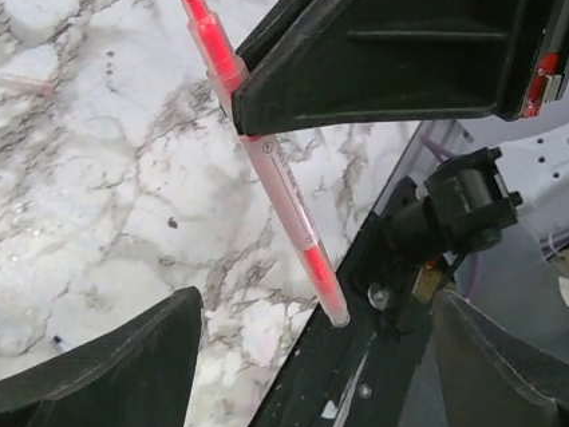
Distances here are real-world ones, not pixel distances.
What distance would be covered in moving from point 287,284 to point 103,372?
0.373 meters

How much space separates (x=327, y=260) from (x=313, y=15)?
8.7 centimetres

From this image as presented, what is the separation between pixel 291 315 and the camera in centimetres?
44.8

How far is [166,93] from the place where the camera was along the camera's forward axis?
47.6 cm

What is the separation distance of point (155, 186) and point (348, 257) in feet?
0.659

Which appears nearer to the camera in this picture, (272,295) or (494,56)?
(494,56)

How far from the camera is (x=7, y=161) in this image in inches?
14.43

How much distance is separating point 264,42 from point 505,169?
1.224 feet

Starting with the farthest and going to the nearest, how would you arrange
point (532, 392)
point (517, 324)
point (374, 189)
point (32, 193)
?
point (517, 324)
point (374, 189)
point (32, 193)
point (532, 392)

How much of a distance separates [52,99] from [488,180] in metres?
0.360

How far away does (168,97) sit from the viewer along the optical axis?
474 millimetres

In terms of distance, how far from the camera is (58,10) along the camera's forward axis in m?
0.446

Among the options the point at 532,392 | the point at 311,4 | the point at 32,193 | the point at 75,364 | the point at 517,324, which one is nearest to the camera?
the point at 532,392

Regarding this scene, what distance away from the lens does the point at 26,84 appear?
1.293 feet

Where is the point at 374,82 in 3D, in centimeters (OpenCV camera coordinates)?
(2.6, -3.8, 15.1)

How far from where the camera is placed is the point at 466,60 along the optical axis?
0.158 metres

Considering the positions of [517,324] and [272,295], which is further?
[517,324]

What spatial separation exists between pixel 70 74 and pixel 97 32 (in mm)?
55

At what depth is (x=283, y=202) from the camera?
6.44 inches

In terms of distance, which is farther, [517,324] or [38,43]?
[517,324]

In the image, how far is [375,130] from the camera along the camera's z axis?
25.69 inches

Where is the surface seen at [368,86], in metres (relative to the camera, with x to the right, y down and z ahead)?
(0.024, -0.037, 0.151)

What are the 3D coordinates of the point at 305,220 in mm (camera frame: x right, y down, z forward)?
(7, 2, 171)
